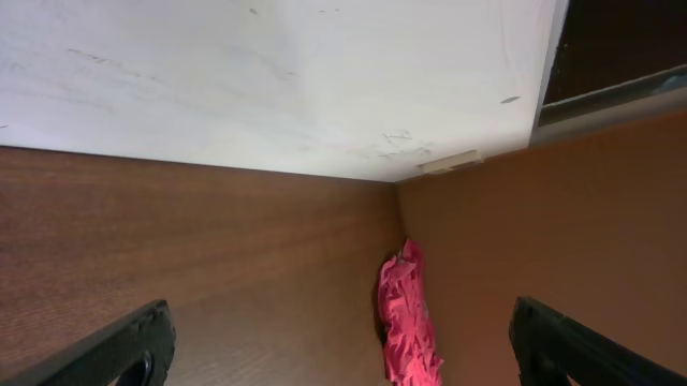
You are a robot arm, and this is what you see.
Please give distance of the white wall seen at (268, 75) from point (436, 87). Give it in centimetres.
Roughly 15.7cm in a straight line.
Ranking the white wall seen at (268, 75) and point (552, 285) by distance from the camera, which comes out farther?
Point (552, 285) is the more distant one.
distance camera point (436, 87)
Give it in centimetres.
The depth is 31.2cm.
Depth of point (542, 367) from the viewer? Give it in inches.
3.3in from the camera.
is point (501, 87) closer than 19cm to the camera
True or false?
False.
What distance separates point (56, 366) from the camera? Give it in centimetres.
Looks like 6.1cm.
